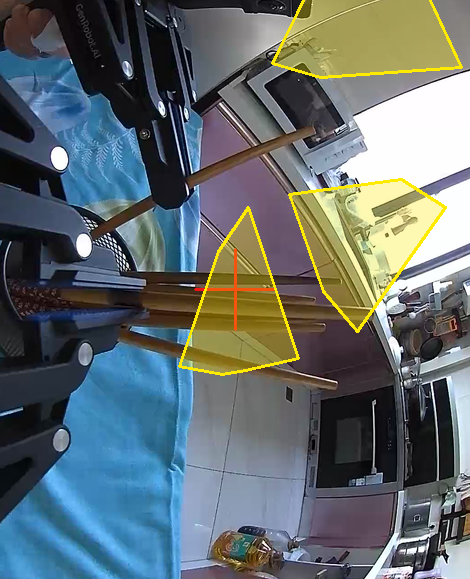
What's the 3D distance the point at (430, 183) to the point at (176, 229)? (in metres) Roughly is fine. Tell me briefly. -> I get 1.8m.
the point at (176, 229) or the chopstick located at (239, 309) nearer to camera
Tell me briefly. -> The chopstick located at (239, 309) is nearer the lens.
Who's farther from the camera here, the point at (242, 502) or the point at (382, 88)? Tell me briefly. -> The farther one is the point at (242, 502).
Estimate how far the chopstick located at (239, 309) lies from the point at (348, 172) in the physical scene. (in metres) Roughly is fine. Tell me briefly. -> Roughly 1.6m in a straight line.
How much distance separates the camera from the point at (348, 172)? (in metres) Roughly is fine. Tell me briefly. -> Estimated at 1.5m.
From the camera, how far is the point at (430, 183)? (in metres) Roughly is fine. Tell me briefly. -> I'd say 1.4m.
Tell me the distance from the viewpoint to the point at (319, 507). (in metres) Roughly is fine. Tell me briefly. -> That's 1.6m.
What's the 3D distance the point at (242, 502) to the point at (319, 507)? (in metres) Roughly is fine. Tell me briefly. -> That's roughly 0.8m.
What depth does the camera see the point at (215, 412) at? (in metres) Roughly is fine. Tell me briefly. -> Maybe 1.3m.
